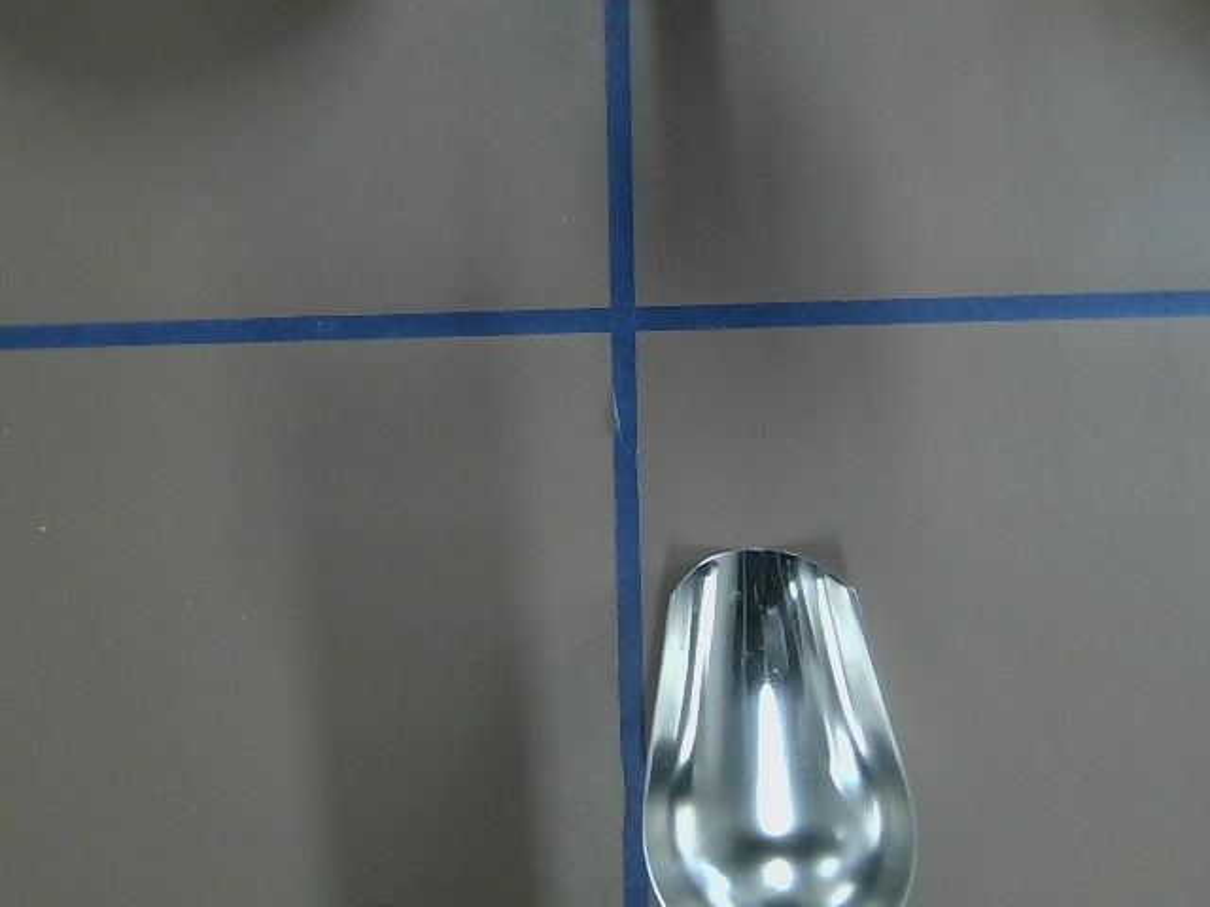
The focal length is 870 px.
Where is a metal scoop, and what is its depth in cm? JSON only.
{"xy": [779, 802], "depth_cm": 33.1}
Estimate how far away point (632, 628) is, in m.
0.354
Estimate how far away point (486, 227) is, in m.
0.353
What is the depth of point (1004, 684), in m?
0.350
